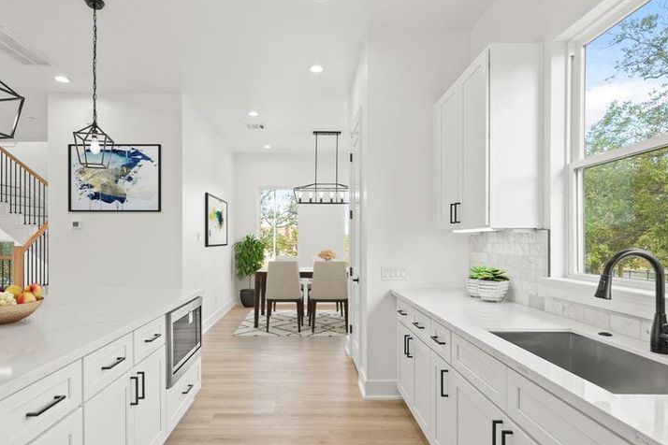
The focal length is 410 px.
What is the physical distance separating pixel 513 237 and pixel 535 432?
5.48 feet

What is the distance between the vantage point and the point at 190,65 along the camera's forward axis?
4.00m

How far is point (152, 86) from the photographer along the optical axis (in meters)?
4.50

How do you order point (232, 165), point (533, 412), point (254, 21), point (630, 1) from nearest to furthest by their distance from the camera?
point (533, 412) → point (630, 1) → point (254, 21) → point (232, 165)

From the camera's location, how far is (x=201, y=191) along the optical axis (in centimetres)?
568

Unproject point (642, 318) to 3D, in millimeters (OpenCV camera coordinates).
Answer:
(1206, 380, 1732)

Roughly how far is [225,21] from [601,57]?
8.19 ft

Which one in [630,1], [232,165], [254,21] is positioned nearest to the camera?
[630,1]

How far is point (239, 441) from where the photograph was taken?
253 cm

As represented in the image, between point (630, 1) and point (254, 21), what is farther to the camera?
point (254, 21)

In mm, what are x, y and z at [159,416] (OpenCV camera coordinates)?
(-971, 1077, 2204)

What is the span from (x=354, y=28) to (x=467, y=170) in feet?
5.02

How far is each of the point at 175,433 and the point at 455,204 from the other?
2409 mm

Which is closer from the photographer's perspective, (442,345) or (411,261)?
(442,345)

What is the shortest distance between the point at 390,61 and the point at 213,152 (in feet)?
12.4

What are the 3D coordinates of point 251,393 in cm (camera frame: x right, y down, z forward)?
(-69, 140, 333)

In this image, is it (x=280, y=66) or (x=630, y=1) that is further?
(x=280, y=66)

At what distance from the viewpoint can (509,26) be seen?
2888 mm

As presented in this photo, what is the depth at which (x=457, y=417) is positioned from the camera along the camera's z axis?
6.45ft

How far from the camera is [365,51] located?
138 inches

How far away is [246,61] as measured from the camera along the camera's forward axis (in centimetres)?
394

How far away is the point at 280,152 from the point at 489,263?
19.0 feet

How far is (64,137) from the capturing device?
180 inches
